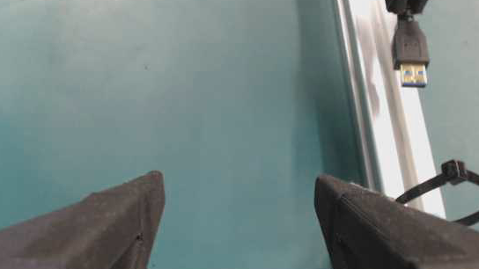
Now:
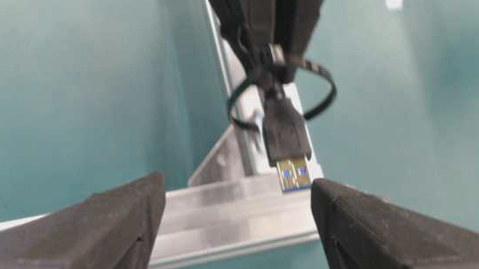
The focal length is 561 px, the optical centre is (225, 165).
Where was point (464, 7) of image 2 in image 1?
out of view
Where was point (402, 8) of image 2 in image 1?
out of view
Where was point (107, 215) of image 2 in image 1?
on the gripper
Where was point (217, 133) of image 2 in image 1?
hidden
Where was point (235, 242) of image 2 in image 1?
out of view
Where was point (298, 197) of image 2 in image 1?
out of view
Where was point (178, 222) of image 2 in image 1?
out of view
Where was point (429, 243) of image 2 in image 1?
on the gripper
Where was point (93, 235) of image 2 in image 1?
on the gripper
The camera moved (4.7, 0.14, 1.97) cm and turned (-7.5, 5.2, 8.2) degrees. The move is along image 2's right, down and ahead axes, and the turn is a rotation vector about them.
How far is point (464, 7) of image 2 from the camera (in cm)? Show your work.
In image 1: out of view, so can't triangulate
Depth by eye: about 32.7 cm
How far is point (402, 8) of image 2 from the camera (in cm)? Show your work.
In image 1: out of view, so can't triangulate
Depth by eye: about 32.4 cm
